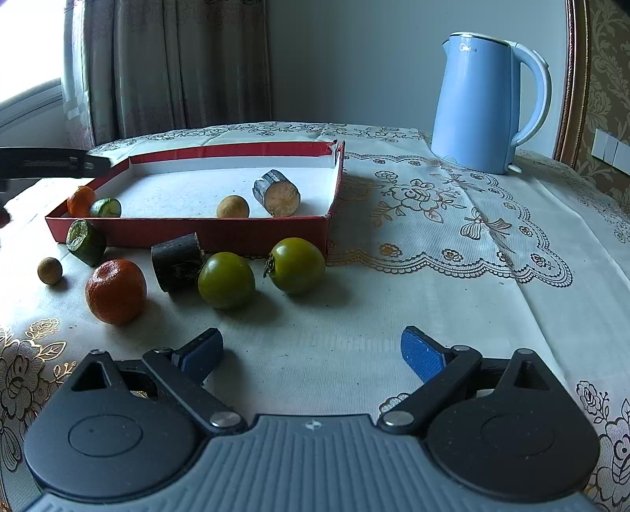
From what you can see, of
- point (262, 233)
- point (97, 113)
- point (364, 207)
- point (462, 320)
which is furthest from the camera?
point (97, 113)

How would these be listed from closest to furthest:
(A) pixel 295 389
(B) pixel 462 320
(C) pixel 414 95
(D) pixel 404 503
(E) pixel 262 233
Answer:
(D) pixel 404 503 < (A) pixel 295 389 < (B) pixel 462 320 < (E) pixel 262 233 < (C) pixel 414 95

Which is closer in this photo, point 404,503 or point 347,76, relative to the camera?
point 404,503

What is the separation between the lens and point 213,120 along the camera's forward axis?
1.045 m

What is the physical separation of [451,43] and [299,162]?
338mm

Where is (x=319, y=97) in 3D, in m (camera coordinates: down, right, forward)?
(-0.712, 0.034, 1.137)

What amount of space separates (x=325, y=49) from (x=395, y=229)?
3.751 feet

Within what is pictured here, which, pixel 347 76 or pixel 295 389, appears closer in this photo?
pixel 295 389

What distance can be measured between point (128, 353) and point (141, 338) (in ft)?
0.043

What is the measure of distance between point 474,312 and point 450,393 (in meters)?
0.126

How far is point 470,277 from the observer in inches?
7.81

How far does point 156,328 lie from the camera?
0.162m

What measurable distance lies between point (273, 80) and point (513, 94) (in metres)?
1.152

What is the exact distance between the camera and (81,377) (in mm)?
65

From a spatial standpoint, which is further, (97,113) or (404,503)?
(97,113)

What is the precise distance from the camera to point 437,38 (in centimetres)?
79.0

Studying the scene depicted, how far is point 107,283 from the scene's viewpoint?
5.86 inches

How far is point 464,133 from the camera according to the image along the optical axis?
0.388 metres

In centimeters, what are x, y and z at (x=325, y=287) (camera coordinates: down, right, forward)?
(1.6, 0.9, 19.5)

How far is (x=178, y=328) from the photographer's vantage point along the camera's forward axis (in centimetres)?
16.3

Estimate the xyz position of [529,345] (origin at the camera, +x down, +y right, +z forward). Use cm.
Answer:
(5.2, 13.5, 14.2)

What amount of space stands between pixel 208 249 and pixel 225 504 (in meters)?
0.199

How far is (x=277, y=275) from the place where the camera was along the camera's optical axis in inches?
6.87
